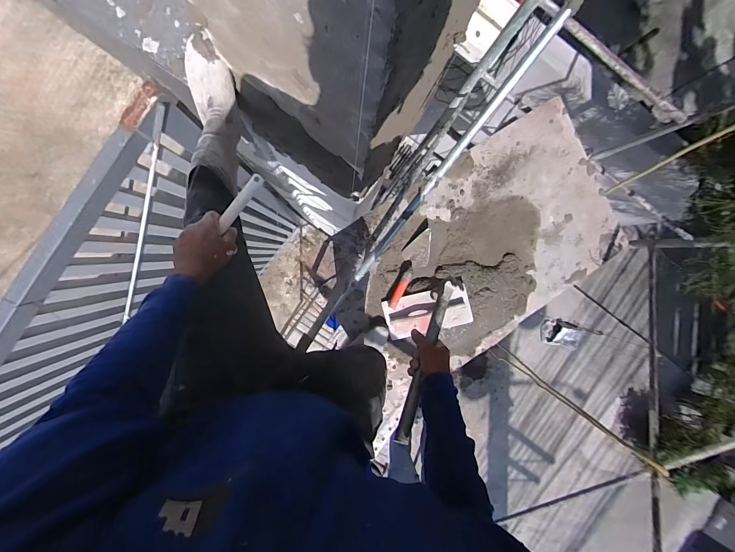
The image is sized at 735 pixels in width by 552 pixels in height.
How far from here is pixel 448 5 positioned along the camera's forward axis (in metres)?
0.409

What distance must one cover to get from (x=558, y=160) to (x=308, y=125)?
1034 millimetres

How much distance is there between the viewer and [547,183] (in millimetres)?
1327

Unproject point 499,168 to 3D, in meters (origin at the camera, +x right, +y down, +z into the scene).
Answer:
(0.500, -0.406, 1.309)

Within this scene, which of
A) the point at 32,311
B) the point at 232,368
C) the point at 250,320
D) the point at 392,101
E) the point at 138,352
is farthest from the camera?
the point at 32,311

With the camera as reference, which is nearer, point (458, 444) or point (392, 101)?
point (392, 101)

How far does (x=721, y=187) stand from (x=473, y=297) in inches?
41.90

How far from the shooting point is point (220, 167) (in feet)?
2.343

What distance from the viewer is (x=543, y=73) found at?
1.873m

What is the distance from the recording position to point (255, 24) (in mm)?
484

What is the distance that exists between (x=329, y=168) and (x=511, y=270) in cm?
82.1

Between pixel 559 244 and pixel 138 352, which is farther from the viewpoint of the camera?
pixel 559 244

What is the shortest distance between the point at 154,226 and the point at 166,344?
1122 mm

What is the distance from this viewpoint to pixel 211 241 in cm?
54.9

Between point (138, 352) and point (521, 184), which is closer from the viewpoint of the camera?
point (138, 352)

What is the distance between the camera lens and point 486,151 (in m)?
1.295

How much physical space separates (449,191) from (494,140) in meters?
0.253

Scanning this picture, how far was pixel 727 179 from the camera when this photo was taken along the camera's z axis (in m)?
1.308

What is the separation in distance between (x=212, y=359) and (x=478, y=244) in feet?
3.492

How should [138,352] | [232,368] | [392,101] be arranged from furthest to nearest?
[232,368] > [392,101] > [138,352]

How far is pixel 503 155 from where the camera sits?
1307 mm

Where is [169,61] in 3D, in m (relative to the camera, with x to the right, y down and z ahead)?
(-0.472, -0.512, 0.825)

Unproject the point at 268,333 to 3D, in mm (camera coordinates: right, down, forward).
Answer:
(-187, 110, 654)
